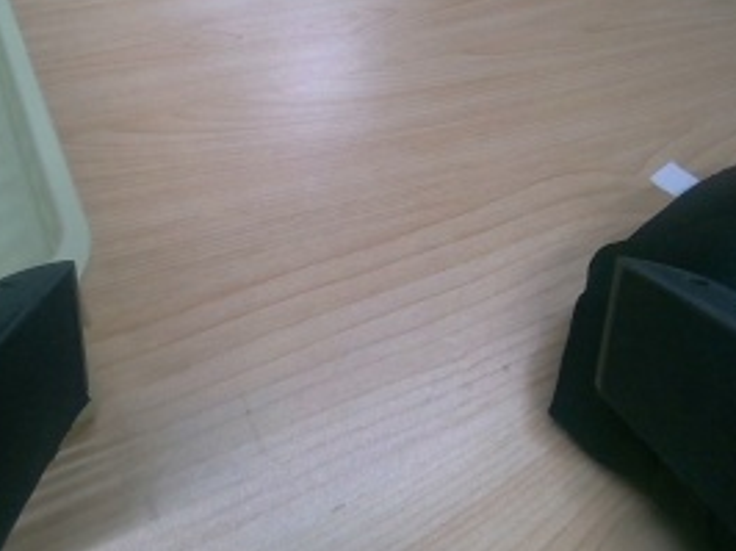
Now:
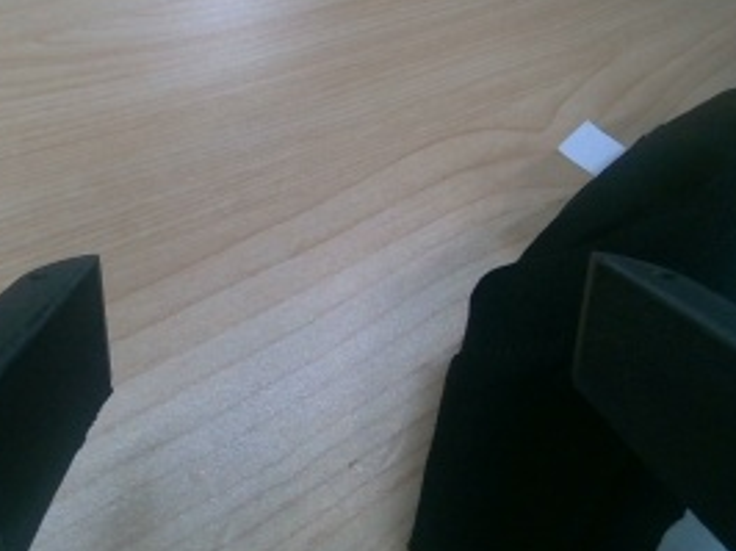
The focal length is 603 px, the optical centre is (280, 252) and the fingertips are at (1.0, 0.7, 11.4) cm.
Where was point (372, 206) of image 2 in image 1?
[511, 214]
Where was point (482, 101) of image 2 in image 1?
[588, 151]
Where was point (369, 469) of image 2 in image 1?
[515, 371]
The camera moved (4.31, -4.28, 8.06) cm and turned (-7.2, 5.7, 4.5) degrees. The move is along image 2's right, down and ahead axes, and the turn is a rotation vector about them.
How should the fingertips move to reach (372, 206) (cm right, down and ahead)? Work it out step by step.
In image 1: (511, 214)
Lens distortion: small
Corrected for the turn = (511, 214) rotated by (7.2, -5.7, -4.5) degrees = (441, 124)
Parallax in y = 124 - 206 = -82 px
Pixels from centre = 124 - 252 = -128 px
Depth = (focal length * move down - pixels from centre * move ahead) / parallax = (603 * (-4.28) - (-128) * 8.06) / (-82) = (-2580.84 - (-1031.68)) / (-82) = -1549.16 / (-82) = 18.9 cm
Right of the camera = (x - centre x) * depth / focal length = (372 - 280) * 18.9 / 603 = 2.9 cm
Down from the camera = (y - centre y) * depth / focal length = (206 - 252) * 18.9 / 603 = -1.4 cm
From the fingertips = (right, down, depth) - fingertips = (2.9, -1.4, 18.9) - (1.0, 0.7, 11.4) = (1.9, -2.1, 7.5) cm
Between the fingers? no
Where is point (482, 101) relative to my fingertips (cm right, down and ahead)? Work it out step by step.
In image 1: (588, 151)
Lens distortion: small
Corrected for the turn = (588, 151) rotated by (7.2, -5.7, -4.5) degrees = (512, 56)
Parallax in y = 56 - 101 = -45 px
Pixels from centre = 56 - 252 = -196 px
Depth = (focal length * move down - pixels from centre * move ahead) / parallax = (603 * (-4.28) - (-196) * 8.06) / (-45) = (-2580.84 - (-1579.76)) / (-45) = -1001.08 / (-45) = 22.2 cm
Right of the camera = (x - centre x) * depth / focal length = (482 - 280) * 22.2 / 603 = 7.4 cm
Down from the camera = (y - centre y) * depth / focal length = (101 - 252) * 22.2 / 603 = -5.6 cm
From the fingertips = (right, down, depth) - fingertips = (7.4, -5.6, 22.2) - (1.0, 0.7, 11.4) = (6.4, -6.3, 10.8) cm
Between the fingers? no
